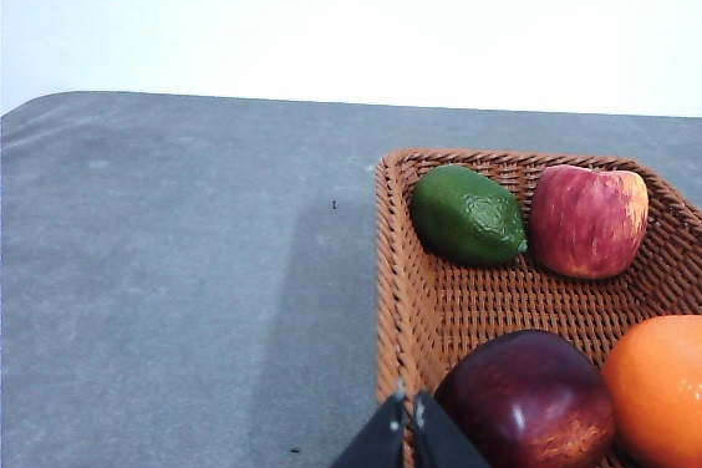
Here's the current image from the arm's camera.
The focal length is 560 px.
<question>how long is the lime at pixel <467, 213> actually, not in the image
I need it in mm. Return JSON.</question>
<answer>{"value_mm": 84}</answer>
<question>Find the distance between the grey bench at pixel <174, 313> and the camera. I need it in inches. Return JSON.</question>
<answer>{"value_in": 13.1}</answer>
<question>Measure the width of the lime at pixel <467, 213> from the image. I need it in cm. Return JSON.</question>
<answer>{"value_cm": 5.7}</answer>
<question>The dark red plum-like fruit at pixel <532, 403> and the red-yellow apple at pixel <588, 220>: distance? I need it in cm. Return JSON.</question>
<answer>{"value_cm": 16.5}</answer>
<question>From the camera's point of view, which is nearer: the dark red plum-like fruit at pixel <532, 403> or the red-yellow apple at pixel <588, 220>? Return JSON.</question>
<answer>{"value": "dark red plum-like fruit"}</answer>
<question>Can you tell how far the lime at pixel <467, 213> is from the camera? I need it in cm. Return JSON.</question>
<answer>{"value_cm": 34.8}</answer>
